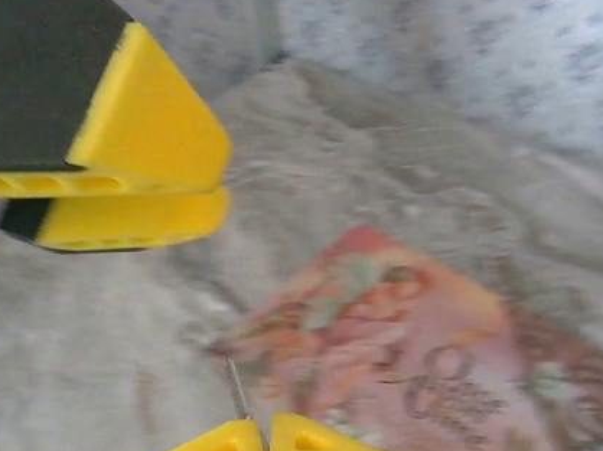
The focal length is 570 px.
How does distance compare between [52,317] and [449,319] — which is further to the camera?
[52,317]

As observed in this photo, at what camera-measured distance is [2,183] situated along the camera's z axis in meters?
0.123

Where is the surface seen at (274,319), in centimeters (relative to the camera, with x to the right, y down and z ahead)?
(-2.0, 7.0, 41.8)

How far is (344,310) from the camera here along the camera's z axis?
41.8 cm

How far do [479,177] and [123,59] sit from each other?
1.896ft

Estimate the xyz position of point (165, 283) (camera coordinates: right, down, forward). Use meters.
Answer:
(-0.141, 0.060, 0.572)

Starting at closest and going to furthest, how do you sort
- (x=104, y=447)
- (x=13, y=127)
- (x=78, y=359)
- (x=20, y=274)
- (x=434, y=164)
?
1. (x=13, y=127)
2. (x=104, y=447)
3. (x=78, y=359)
4. (x=20, y=274)
5. (x=434, y=164)

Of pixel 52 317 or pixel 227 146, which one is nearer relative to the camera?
pixel 227 146

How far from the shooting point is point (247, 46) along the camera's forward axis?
0.931 m

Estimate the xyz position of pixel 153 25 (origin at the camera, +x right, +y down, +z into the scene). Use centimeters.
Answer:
(-21.0, -28.5, 78.9)

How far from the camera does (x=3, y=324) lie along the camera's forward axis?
1.807 ft

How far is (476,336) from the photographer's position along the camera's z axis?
1.288 ft

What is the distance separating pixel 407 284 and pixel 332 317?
2.50 inches

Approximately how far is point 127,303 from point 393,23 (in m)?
0.499

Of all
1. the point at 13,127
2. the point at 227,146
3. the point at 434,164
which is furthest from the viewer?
the point at 434,164

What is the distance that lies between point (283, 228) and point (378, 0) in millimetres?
353

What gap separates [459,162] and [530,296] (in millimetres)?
205

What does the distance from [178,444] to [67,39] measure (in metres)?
0.393

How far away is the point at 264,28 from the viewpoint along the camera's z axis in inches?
36.27

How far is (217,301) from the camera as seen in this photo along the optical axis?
54.8 centimetres

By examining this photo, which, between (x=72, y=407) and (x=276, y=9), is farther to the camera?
(x=276, y=9)

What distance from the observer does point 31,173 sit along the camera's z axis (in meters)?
0.113

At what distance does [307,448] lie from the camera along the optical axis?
3.19 inches
